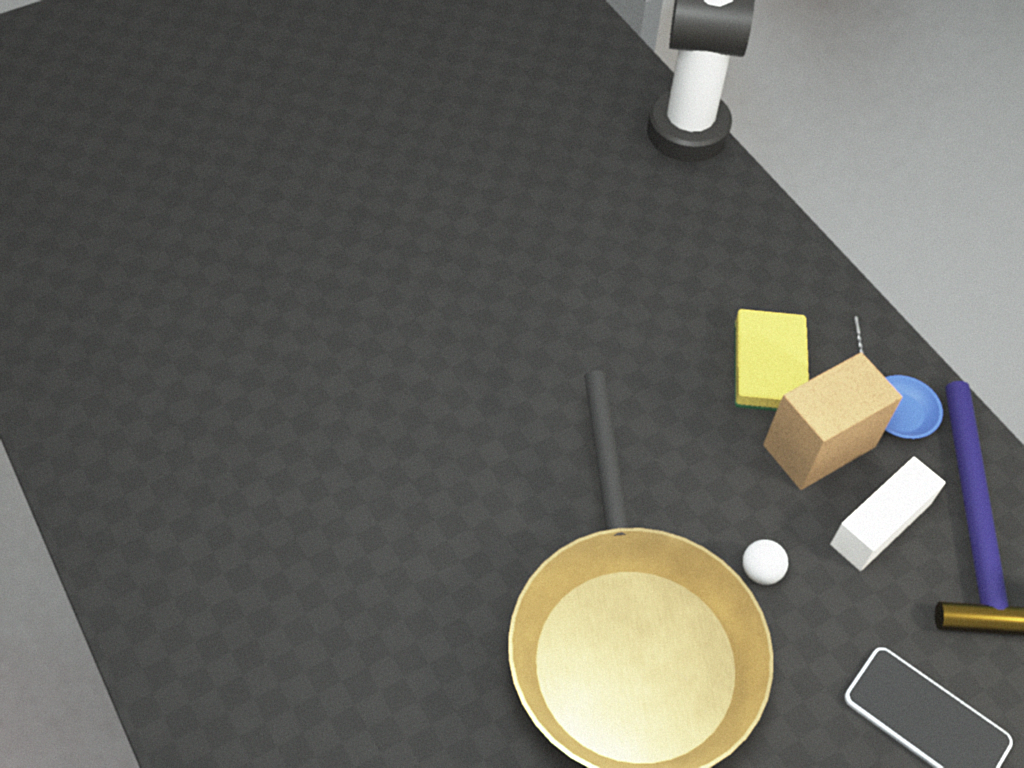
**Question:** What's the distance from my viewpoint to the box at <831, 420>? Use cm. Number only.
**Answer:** 118.0

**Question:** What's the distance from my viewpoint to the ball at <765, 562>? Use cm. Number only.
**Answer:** 115.9

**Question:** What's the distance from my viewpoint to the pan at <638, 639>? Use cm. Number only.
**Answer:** 115.1

